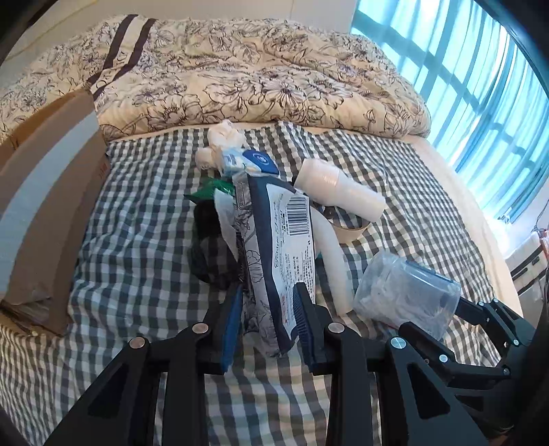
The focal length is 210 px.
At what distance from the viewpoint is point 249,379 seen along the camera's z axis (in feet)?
0.434

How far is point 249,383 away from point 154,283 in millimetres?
121

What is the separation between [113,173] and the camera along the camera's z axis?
25.2 centimetres

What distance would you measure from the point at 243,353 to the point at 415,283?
0.149 m

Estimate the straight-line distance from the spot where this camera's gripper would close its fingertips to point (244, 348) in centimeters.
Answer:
6.6

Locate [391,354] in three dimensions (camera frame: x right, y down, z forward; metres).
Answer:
(0.044, 0.042, 0.057)

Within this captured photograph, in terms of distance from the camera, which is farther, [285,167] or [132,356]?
[285,167]

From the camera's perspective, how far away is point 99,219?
0.205 meters

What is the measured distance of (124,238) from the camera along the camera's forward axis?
0.194 meters

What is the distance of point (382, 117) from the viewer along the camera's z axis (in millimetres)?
351

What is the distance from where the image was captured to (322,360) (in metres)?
0.063

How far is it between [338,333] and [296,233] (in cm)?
8.4

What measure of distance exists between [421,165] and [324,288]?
39.2cm

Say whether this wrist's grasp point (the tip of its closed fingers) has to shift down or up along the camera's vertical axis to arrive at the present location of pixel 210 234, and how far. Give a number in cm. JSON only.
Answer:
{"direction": "up", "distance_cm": 3.6}

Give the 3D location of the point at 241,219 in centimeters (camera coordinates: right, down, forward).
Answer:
(-1.4, -0.9, 11.9)

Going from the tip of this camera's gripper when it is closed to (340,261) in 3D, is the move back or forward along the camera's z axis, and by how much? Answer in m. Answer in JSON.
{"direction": "forward", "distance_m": 0.049}

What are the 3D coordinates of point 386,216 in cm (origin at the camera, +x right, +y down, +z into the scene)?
(16.5, -2.6, 25.7)

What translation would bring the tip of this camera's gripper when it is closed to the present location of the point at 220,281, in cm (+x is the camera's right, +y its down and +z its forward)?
(-3.9, 0.6, 4.7)

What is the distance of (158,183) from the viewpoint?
0.246m

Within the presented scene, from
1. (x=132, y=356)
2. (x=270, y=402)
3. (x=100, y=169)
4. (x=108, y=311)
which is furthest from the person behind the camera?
(x=100, y=169)

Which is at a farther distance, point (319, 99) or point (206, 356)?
point (319, 99)

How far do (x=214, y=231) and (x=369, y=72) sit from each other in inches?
23.55

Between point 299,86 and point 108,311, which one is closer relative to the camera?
point 108,311

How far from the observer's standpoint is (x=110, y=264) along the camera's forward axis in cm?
17.1

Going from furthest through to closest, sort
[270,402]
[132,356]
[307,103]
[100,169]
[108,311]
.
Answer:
1. [307,103]
2. [100,169]
3. [108,311]
4. [270,402]
5. [132,356]

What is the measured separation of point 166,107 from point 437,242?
0.504 metres

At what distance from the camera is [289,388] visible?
5.36 inches
